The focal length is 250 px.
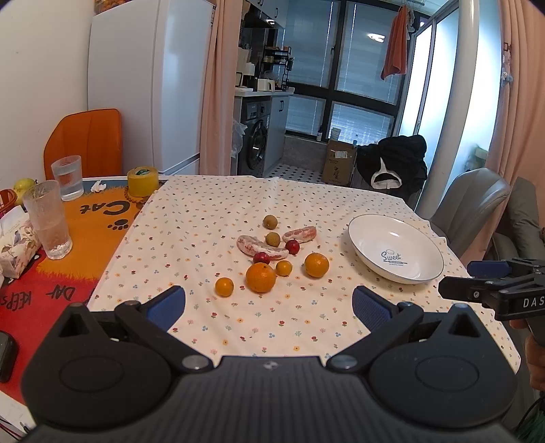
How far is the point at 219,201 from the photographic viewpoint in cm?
55.6

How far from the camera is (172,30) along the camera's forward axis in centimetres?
73.6

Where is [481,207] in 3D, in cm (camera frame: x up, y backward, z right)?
(8.9, -82.4, 92.6)

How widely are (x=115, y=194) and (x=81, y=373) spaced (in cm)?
61.1

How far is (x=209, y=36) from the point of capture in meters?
0.985

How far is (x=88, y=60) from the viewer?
2.671ft

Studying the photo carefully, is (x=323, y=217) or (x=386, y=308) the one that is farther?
(x=323, y=217)

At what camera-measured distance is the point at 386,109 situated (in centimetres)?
241.2

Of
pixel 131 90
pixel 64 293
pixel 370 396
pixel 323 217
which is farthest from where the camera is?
pixel 131 90

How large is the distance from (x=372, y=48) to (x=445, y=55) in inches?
51.49

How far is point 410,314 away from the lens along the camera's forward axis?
0.261ft

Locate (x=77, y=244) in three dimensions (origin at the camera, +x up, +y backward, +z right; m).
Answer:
(-0.031, -0.371, -0.360)

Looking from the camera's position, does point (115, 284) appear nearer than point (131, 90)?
Yes

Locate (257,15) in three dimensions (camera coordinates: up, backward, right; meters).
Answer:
(1.672, -1.470, -0.105)

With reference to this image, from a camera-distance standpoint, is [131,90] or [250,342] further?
[131,90]

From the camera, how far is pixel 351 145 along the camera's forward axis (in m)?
2.567

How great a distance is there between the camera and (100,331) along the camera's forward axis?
0.207 ft

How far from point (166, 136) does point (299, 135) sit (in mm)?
2189

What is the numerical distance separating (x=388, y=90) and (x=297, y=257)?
2780 millimetres

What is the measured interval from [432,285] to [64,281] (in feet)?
2.078

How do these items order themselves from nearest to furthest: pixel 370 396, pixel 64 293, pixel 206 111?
pixel 370 396
pixel 64 293
pixel 206 111

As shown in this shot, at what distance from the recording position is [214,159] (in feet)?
4.475

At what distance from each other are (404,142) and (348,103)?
5.159 ft
